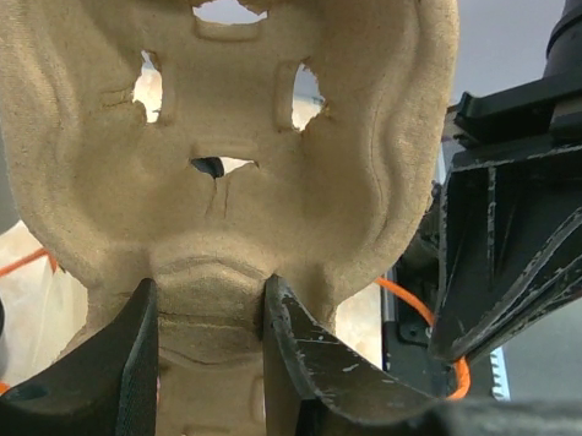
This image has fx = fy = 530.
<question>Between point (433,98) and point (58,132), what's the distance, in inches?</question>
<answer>Best guess: 3 in.</answer>
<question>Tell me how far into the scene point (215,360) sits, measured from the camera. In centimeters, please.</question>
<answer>About 15 cm from the camera.</answer>
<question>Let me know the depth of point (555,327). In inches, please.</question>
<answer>About 25 in.</answer>
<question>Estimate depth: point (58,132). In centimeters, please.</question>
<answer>The depth is 12 cm.</answer>
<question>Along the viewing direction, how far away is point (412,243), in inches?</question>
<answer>It's about 23 in away.</answer>
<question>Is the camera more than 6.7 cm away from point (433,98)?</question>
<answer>yes</answer>
